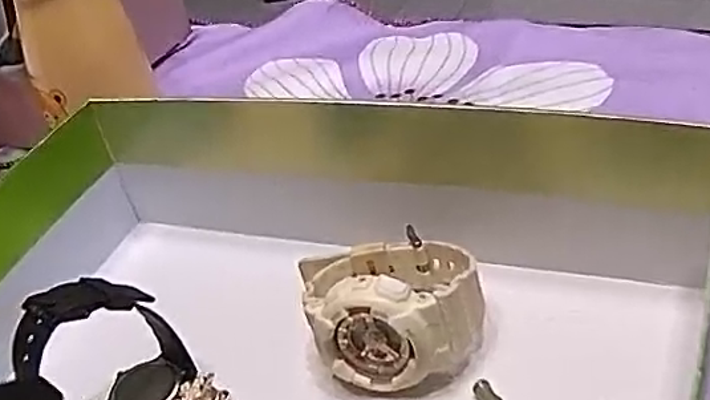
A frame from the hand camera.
| measured depth of the black watch at (143, 390) | 30.0 cm |
| the cream watch at (394, 311) - width | 5.9 cm |
| measured depth of the cream watch at (394, 311) | 26.4 cm |
